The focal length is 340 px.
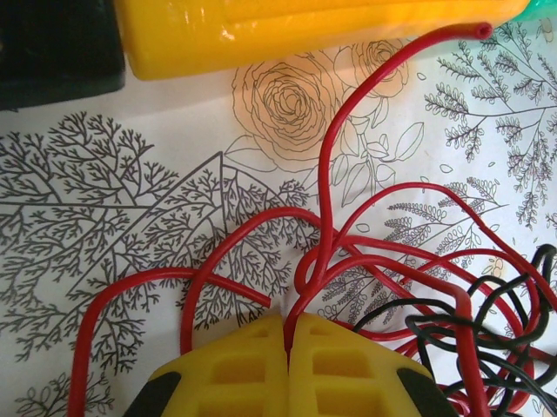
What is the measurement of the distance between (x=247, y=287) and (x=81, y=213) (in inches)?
1.77

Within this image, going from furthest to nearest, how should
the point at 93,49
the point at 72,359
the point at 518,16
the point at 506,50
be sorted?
the point at 506,50 → the point at 518,16 → the point at 72,359 → the point at 93,49

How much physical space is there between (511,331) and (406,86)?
11.2cm

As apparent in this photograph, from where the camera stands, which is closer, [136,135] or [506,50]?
[136,135]

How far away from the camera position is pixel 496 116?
149 mm

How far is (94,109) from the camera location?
80mm

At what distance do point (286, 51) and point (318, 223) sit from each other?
2.01 inches

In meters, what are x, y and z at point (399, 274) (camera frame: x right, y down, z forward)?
(0.041, 0.023, 0.118)

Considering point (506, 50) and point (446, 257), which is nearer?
point (446, 257)

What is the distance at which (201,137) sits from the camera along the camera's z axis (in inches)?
3.58

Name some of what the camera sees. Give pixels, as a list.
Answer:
- black cable [452,340]

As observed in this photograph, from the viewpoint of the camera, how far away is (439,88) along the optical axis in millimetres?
134

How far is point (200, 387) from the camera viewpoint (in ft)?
0.198

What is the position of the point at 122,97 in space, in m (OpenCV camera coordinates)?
(-0.039, -0.027, 0.083)

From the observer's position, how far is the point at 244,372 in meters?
0.073

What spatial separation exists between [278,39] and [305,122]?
42mm

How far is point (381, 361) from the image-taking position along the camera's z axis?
0.066 meters

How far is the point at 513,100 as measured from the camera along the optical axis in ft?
0.512
